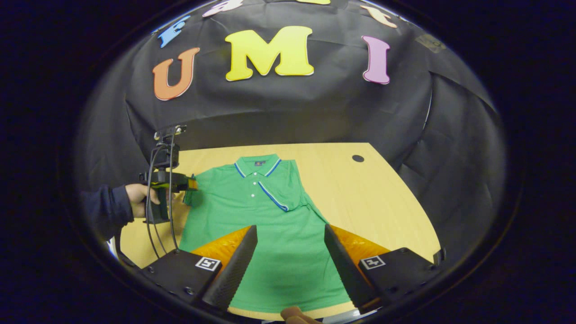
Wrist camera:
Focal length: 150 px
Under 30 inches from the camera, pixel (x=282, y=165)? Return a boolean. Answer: True
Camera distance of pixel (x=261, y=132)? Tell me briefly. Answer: That's 25.0 inches.
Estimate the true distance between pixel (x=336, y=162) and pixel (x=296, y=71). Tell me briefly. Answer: I'd say 17.7 inches.
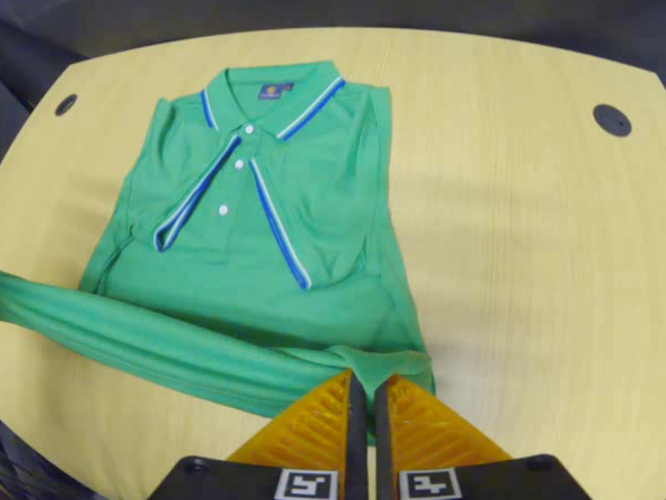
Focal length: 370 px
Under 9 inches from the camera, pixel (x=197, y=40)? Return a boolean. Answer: False
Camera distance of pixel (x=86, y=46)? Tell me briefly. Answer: That's 18.5 inches.
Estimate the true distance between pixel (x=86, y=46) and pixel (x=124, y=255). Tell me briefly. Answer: I'd say 21.5 inches.
